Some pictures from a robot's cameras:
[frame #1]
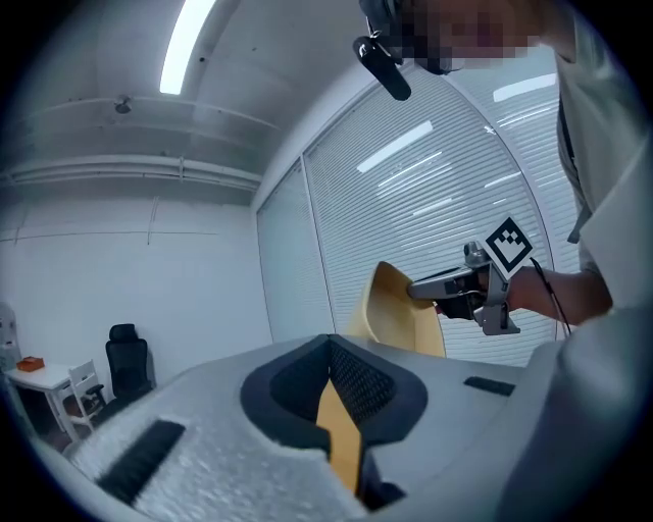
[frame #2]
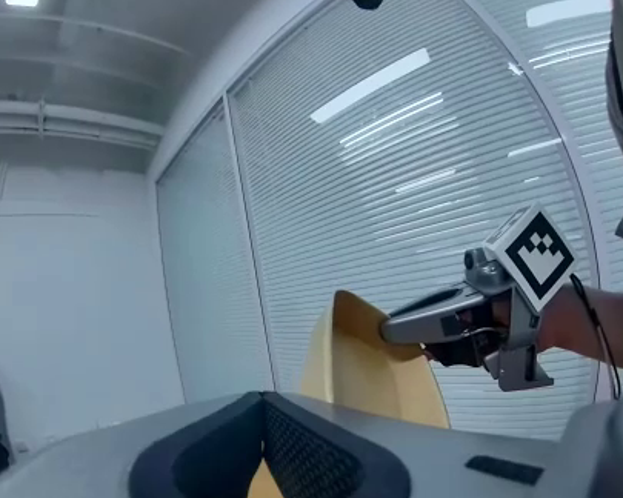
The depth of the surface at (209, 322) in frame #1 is 1457 mm.
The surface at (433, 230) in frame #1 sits 561 mm from the camera.
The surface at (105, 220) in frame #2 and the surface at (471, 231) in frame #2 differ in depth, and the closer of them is the surface at (471, 231) in frame #2.
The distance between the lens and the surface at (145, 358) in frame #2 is 1439 mm.
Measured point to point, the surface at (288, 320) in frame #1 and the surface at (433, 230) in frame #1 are 1355 mm apart.
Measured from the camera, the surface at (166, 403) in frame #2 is 1437 mm away.
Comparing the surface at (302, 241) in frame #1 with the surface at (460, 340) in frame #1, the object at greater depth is the surface at (302, 241) in frame #1.
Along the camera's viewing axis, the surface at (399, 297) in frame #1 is 227 mm out.
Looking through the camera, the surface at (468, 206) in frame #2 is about 584 mm away.
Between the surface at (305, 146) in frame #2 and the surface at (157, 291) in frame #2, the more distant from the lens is the surface at (157, 291) in frame #2.
